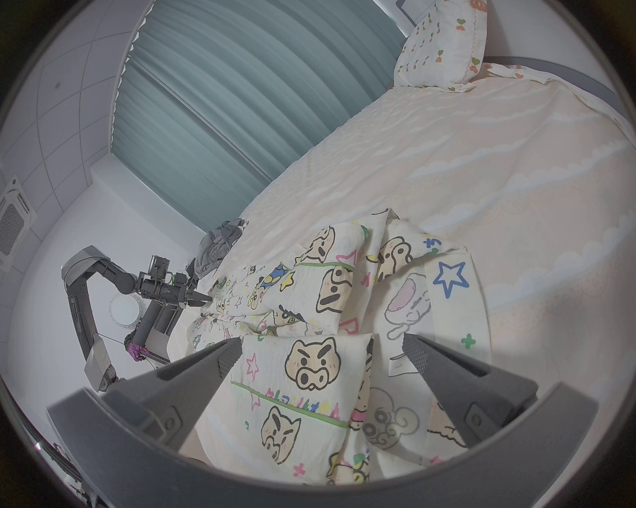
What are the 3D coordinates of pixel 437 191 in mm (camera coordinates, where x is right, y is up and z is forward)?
(118, 63, 140)

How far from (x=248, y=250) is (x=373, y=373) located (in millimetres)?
483

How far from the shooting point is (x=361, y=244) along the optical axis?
0.13 metres

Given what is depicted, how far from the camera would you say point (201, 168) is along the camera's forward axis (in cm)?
158.1

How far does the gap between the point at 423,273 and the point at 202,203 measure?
260.9 centimetres

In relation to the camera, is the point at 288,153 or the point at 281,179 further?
the point at 288,153

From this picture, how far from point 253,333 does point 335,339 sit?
0.357 ft

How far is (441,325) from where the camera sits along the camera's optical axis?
86 millimetres

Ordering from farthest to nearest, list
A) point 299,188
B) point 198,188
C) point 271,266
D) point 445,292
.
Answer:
1. point 198,188
2. point 299,188
3. point 271,266
4. point 445,292

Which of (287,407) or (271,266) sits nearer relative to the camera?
(287,407)

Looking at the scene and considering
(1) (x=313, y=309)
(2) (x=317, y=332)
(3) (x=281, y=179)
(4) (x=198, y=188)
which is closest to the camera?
(1) (x=313, y=309)

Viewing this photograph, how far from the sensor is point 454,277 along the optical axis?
0.09 m

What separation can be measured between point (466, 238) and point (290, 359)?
165 mm

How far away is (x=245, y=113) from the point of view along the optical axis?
45.05 inches

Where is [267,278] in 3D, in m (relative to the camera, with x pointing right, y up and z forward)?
(-0.068, -0.031, 0.226)

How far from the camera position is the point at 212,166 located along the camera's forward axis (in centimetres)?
156.5

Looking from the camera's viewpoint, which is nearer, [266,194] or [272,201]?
[272,201]

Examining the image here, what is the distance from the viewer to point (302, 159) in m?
1.02

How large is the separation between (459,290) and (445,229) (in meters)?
0.05

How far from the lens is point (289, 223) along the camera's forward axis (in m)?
0.37

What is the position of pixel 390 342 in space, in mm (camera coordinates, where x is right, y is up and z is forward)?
(49, -58, 102)

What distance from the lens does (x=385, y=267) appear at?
12.5 cm

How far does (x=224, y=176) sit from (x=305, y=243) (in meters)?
1.93
